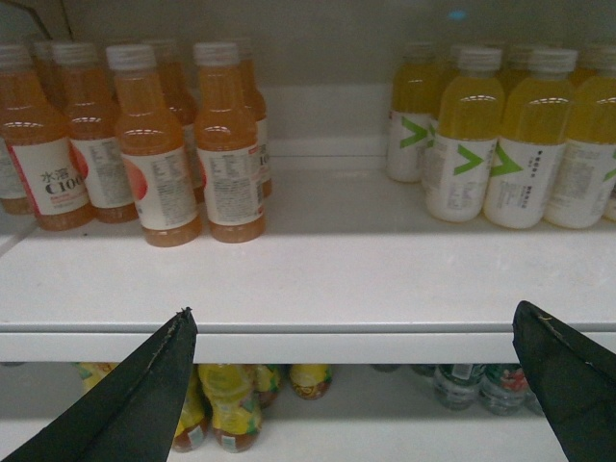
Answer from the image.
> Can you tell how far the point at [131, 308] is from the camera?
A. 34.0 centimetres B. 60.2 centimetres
A
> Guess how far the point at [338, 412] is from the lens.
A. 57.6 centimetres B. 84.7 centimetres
A
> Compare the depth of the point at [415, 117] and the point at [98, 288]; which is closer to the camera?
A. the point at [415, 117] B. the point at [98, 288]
B
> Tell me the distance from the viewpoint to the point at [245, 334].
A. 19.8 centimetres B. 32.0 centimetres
B
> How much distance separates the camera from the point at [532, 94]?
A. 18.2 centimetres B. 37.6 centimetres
B
